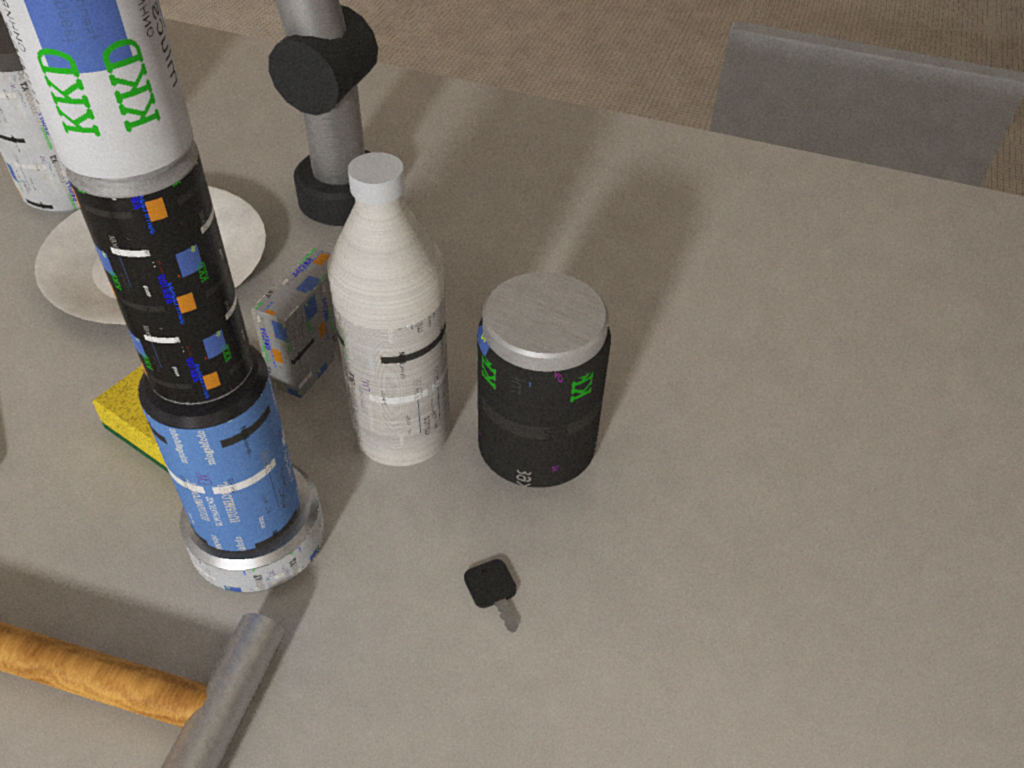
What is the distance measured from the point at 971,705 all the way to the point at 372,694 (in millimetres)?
345

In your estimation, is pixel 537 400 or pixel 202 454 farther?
pixel 537 400

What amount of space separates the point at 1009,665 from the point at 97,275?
722 mm

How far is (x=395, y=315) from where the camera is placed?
0.533 metres

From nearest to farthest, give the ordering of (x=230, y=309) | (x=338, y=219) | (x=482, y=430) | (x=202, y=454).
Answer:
(x=230, y=309) < (x=202, y=454) < (x=482, y=430) < (x=338, y=219)

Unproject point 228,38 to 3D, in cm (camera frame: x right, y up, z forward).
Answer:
(-32.4, 39.4, 104.5)

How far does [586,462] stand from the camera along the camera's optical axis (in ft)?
2.051

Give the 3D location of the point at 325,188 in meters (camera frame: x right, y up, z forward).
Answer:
(-0.162, 0.170, 0.796)

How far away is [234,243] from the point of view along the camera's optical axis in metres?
0.782

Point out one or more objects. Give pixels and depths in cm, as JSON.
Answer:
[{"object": "can", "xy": [228, 461], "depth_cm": 48.2}]

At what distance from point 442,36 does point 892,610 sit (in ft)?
7.789

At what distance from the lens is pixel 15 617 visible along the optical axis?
1.813ft

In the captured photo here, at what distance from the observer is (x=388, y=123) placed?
36.70 inches

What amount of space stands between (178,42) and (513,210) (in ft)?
1.590

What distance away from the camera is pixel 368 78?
0.992 meters

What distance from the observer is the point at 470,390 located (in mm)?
686

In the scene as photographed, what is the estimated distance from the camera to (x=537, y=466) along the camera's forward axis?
1.976ft

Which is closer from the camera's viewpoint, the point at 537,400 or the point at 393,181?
the point at 393,181
